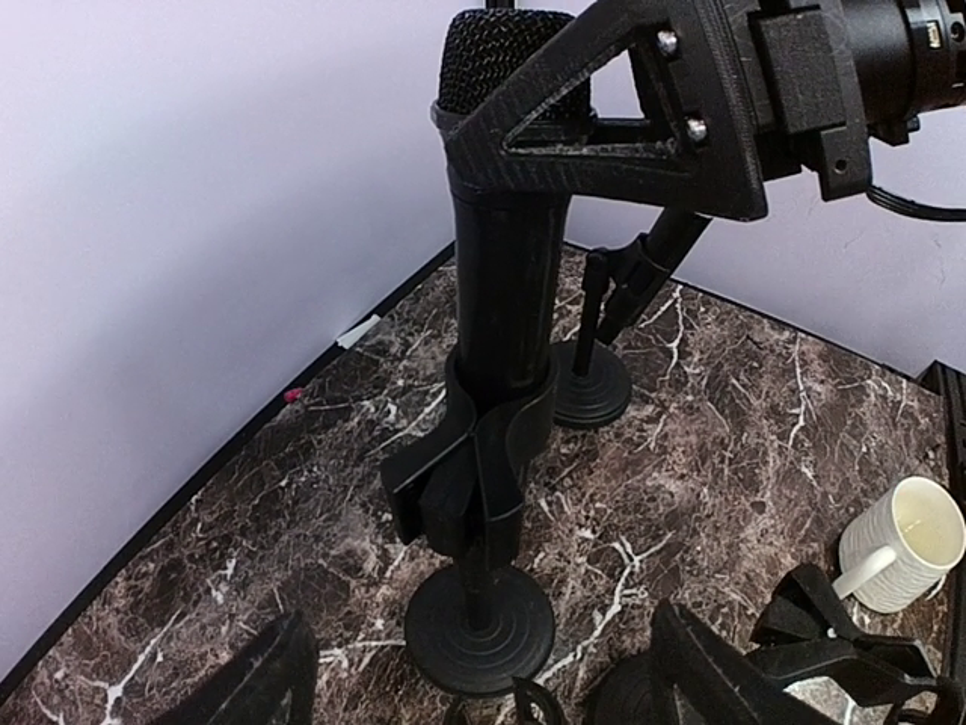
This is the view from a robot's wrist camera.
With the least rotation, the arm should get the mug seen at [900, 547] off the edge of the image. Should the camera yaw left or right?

left

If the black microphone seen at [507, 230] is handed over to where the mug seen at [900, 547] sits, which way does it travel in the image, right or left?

right

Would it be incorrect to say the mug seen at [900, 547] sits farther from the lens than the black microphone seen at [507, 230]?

no

